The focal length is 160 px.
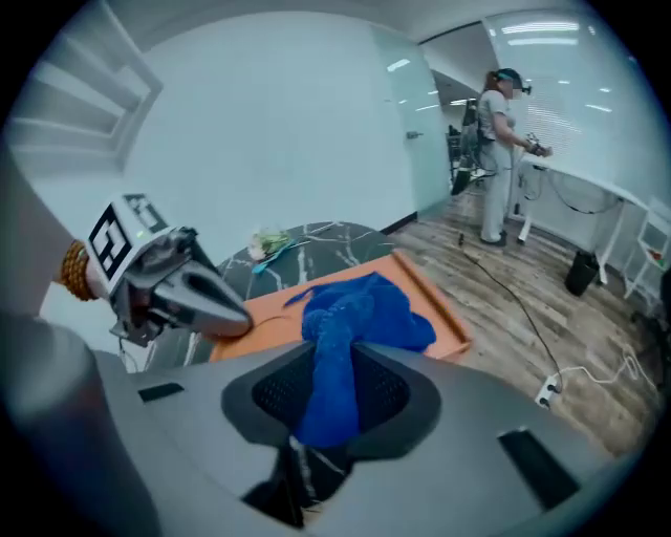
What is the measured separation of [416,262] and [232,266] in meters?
1.366

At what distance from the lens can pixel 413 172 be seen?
154.1 centimetres

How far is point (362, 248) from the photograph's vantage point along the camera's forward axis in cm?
37.4

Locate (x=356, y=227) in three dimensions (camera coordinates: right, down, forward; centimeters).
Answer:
(6.5, -12.0, 48.1)

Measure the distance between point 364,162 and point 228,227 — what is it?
50.30 inches

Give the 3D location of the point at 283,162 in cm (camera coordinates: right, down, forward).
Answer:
(-39.0, -77.0, 102.2)

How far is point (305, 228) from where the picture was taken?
0.626 meters

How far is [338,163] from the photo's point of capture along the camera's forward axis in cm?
120.3

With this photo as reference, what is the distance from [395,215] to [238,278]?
5.621 ft

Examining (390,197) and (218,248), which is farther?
(390,197)

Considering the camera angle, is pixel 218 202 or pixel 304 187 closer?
pixel 218 202

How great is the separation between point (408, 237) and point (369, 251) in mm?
1535

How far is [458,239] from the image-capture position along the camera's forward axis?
4.558 ft

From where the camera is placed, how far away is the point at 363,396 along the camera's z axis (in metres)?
0.085

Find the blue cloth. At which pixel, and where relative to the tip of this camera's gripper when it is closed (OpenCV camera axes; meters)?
(362, 310), offset (0.026, -0.020, 0.004)

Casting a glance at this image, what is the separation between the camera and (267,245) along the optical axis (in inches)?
19.53

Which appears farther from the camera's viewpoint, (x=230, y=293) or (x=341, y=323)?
(x=230, y=293)

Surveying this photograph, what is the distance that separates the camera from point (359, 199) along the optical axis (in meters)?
1.432
